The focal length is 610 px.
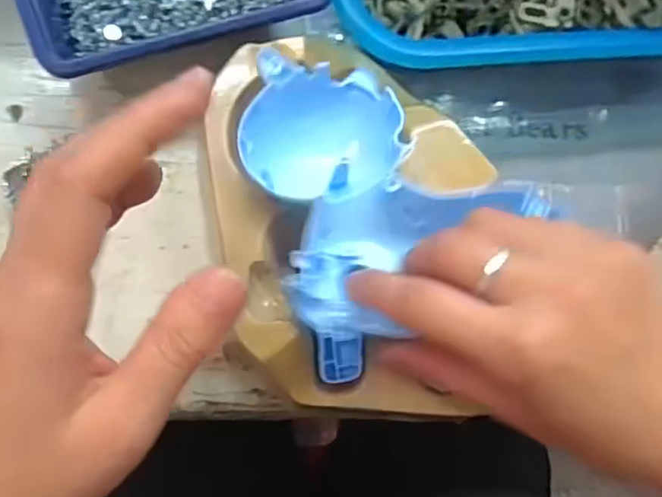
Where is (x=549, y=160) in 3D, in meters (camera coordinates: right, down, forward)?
(0.125, -0.049, 0.364)

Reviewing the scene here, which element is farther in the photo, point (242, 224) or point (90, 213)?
point (242, 224)

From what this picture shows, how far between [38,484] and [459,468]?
0.37m

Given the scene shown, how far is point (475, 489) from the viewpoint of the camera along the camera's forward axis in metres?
0.46

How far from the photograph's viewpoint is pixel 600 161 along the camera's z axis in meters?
0.37

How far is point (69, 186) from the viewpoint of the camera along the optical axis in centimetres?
15.8

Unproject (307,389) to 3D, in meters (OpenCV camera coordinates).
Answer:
(-0.012, 0.067, 0.281)

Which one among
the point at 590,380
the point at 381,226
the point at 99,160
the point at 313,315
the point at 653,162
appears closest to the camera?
the point at 99,160

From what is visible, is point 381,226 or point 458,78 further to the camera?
point 458,78

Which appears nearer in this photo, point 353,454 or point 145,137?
point 145,137

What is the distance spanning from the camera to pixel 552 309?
202mm

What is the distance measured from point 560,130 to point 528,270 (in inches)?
7.33

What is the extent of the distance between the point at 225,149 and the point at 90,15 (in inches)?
4.33

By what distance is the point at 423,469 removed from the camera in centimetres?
47.3

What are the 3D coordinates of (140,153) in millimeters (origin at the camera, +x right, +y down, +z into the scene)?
(-53, -26, 168)

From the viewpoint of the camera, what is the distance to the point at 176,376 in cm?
17.6

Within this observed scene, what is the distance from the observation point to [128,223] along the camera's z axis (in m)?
0.32

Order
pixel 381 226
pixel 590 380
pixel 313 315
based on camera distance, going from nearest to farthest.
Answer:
pixel 590 380, pixel 313 315, pixel 381 226

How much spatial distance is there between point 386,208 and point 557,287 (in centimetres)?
9.6

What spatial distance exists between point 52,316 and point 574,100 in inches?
12.63

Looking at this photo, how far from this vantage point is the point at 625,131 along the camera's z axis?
1.219 feet

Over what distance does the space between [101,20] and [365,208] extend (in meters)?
0.17

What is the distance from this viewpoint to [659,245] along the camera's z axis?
365 mm
